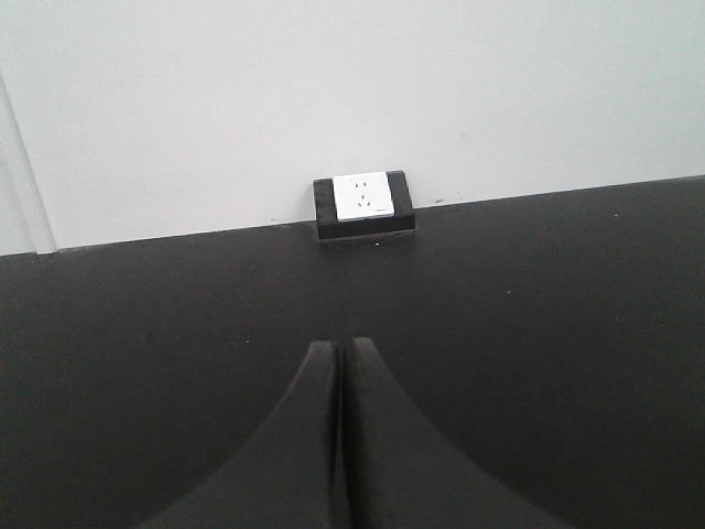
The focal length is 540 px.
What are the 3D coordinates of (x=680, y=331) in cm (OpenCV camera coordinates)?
(31.7, 8.6, 51.2)

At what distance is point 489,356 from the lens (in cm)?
50.3

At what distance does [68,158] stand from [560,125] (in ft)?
2.46

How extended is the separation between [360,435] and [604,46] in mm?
875

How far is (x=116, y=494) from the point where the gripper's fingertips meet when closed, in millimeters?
356

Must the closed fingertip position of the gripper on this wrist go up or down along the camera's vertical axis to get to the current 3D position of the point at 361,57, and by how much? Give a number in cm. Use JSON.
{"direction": "up", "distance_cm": 29.3}

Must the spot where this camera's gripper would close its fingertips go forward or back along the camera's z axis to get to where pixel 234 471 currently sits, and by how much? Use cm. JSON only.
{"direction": "back", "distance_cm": 5.1}

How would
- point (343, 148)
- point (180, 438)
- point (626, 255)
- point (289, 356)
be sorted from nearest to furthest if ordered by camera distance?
1. point (180, 438)
2. point (289, 356)
3. point (626, 255)
4. point (343, 148)

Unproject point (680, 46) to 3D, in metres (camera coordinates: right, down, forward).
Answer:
(0.508, -0.289, 0.819)

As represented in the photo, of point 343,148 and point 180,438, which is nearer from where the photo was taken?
point 180,438

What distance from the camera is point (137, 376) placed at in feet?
1.73

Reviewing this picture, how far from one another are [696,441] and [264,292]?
1.472 feet

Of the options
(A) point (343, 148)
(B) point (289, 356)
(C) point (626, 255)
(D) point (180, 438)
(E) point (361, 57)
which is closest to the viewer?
(D) point (180, 438)

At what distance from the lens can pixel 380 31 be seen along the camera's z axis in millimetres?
773

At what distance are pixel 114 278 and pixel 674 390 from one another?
65.4cm

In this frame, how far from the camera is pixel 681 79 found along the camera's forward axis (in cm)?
83.9

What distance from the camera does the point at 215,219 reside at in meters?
0.87

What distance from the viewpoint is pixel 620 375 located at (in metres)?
0.46

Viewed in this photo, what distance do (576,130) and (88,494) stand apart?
0.80 meters

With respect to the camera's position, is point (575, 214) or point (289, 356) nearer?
point (289, 356)

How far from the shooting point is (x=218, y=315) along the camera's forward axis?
0.62 meters

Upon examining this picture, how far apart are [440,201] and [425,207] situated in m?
0.03

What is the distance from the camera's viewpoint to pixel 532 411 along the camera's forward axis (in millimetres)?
432

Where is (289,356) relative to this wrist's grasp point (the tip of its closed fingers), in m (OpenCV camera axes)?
(-0.052, 0.085, 0.414)

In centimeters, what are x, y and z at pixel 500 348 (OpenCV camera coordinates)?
(15.0, 10.3, 51.2)

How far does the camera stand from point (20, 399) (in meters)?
0.51

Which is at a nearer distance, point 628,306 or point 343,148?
point 628,306
